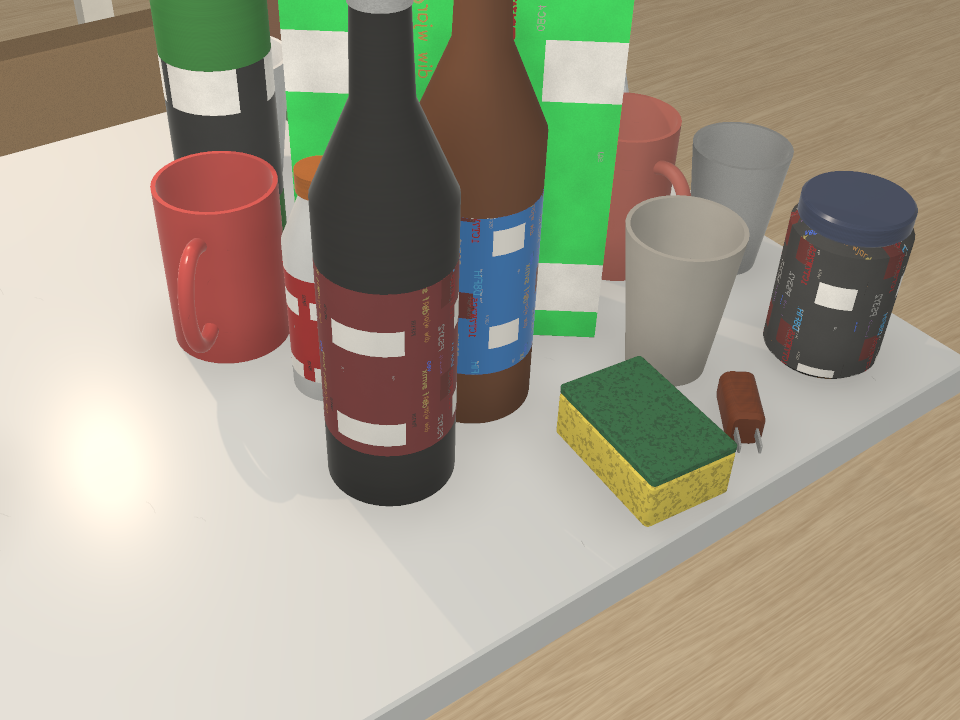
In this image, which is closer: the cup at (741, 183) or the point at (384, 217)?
point at (384, 217)
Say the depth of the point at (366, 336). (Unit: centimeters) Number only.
58.2
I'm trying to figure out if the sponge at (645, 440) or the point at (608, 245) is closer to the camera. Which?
sponge at (645, 440)
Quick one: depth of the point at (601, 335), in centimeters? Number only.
79.0
